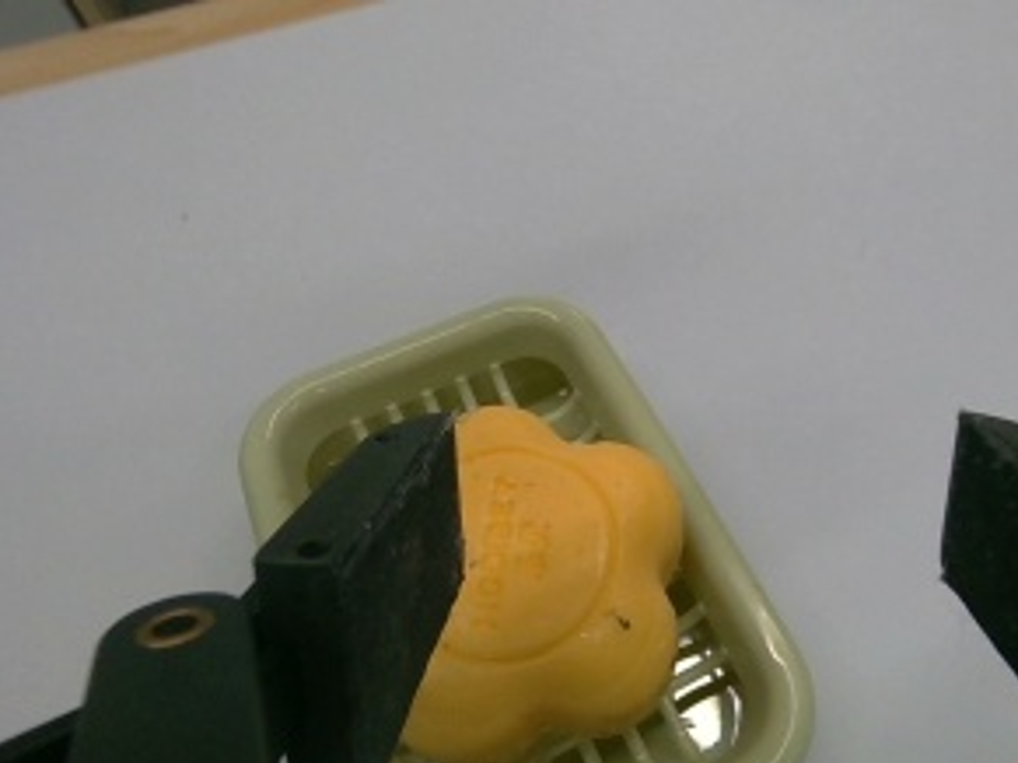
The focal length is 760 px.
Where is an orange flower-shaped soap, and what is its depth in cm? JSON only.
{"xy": [554, 659], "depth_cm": 12.1}
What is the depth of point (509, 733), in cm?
12.2
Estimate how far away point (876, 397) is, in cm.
20.7
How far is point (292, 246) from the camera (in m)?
0.232
